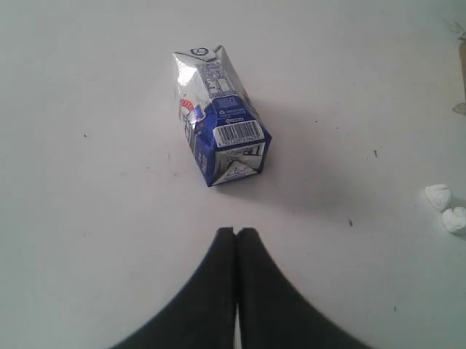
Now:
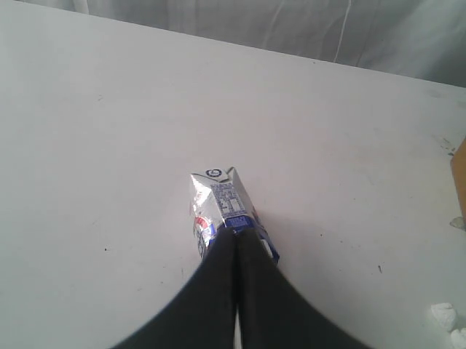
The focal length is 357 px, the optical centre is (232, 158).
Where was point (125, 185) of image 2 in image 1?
[102, 70]
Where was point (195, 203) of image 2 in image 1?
[179, 85]
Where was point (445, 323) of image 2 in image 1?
[438, 203]
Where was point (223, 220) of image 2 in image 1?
[211, 101]
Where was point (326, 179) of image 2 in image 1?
[325, 65]
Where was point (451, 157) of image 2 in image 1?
[461, 41]
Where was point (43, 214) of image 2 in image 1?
[12, 100]
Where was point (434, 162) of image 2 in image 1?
[442, 47]
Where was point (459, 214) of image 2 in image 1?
[463, 100]
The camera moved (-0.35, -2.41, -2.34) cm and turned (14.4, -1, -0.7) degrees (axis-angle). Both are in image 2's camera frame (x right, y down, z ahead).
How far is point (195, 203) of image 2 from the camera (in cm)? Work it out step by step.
In image 1: (179, 85)
Lens distortion: small
Corrected for the turn = (179, 85) rotated by (-14.4, 1, 0.7) degrees = (187, 175)
Parallax in y = 175 - 203 = -28 px
Pixels from centre = 175 - 158 = 17 px
Depth = (focal length * move down - pixels from centre * move ahead) / parallax = (357 * (-2.41) - 17 * (-2.34)) / (-28) = (-860.37 - (-39.78)) / (-28) = -820.59 / (-28) = 29.3 cm
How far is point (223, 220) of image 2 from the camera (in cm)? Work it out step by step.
In image 1: (211, 101)
Lens distortion: small
Corrected for the turn = (211, 101) rotated by (-14.4, 1, 0.7) degrees = (218, 191)
Parallax in y = 191 - 220 = -29 px
Pixels from centre = 191 - 158 = 33 px
Depth = (focal length * move down - pixels from centre * move ahead) / parallax = (357 * (-2.41) - 33 * (-2.34)) / (-29) = (-860.37 - (-77.22)) / (-29) = -783.15 / (-29) = 27.0 cm
